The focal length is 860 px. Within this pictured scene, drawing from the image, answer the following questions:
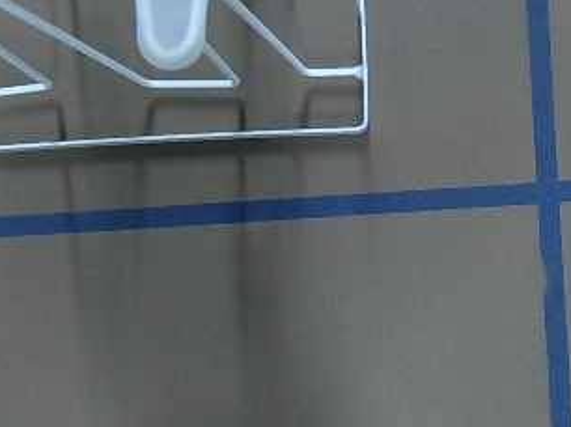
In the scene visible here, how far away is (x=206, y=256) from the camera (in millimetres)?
402

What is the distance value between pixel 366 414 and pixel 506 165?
0.429 ft

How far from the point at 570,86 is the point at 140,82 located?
0.196 m

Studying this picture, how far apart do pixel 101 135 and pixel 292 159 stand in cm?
8.8

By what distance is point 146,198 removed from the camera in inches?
15.93

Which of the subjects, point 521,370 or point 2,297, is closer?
point 521,370

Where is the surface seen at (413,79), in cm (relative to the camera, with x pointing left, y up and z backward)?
(-5.8, 6.1, -38.9)

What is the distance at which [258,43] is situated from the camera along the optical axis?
39.8 cm

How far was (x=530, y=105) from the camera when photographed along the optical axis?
384mm

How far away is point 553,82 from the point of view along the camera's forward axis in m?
0.382

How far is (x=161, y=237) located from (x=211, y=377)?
0.225ft

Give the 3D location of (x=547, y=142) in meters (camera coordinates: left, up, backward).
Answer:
(-0.119, 0.032, -0.383)

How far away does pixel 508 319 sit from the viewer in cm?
38.5

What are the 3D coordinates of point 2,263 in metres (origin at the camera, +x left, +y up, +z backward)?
(0.131, -0.023, -0.413)

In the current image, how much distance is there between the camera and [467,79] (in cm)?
38.7

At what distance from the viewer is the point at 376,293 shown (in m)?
0.392

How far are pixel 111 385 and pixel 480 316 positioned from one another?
0.567 feet

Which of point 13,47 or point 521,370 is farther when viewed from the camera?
point 13,47

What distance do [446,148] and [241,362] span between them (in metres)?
0.136

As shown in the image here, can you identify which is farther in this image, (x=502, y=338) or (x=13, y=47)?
(x=13, y=47)

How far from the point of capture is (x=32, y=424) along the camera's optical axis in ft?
1.352
